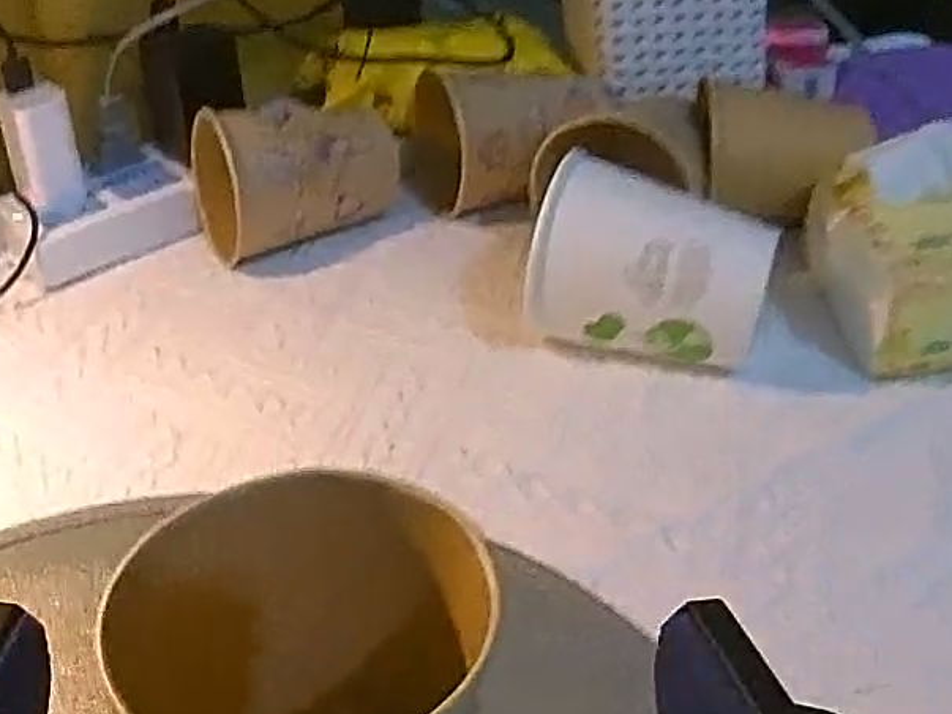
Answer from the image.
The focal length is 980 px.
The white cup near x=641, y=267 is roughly 3.3 inches across.
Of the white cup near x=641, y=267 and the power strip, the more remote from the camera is the power strip.
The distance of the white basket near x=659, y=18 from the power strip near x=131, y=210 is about 11.0 inches.
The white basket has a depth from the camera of 17.9 inches.
